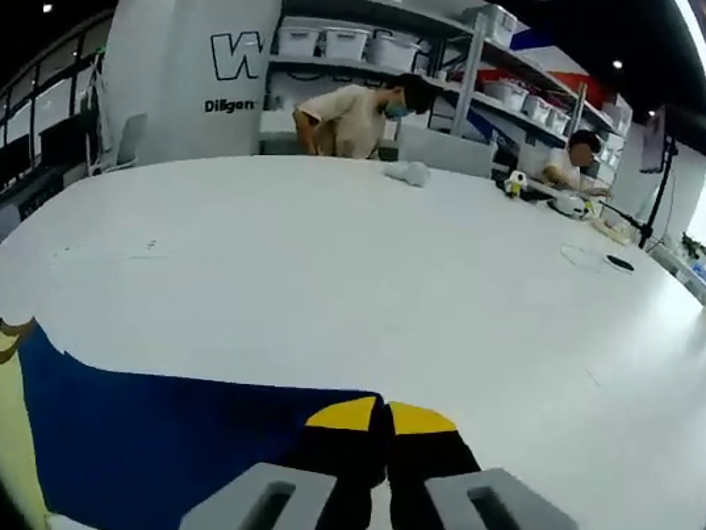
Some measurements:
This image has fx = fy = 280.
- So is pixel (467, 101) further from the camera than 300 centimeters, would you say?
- Nope
